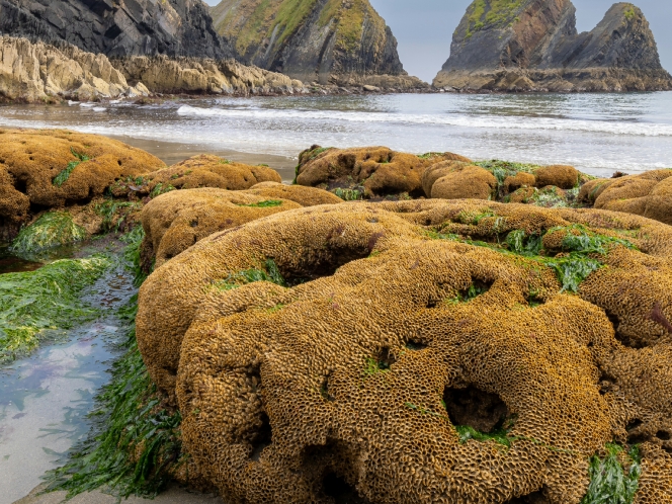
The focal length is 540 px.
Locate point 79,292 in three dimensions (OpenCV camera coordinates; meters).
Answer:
(-2.75, 0.41, 5.98)

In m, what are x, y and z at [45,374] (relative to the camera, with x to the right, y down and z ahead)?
(-2.23, 0.92, 4.33)

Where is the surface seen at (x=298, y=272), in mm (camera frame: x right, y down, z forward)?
(-259, 125, 3815)

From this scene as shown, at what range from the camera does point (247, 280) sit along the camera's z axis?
3.52 m

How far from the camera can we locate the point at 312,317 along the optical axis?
9.32 ft

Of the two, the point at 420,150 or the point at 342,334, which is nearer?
the point at 342,334

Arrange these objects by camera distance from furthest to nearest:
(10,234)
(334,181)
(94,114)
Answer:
1. (94,114)
2. (334,181)
3. (10,234)

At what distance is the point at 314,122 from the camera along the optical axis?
30.9m

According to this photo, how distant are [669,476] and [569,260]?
4.59 ft

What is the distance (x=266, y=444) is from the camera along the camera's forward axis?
2684 millimetres

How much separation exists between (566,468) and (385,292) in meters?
1.18

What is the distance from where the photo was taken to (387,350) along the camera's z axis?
275 centimetres

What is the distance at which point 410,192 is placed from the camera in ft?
34.6

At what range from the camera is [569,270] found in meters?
3.31

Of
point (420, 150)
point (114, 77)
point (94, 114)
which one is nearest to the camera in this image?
point (420, 150)

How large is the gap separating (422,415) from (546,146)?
2012cm

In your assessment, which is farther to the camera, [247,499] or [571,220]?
[571,220]

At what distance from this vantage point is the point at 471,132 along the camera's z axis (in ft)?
86.8

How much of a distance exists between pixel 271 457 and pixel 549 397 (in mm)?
1270

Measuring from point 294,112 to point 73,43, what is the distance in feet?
81.3

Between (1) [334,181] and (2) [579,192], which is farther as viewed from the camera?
(1) [334,181]

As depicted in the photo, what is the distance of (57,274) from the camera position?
609cm

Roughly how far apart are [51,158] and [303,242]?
6578 mm
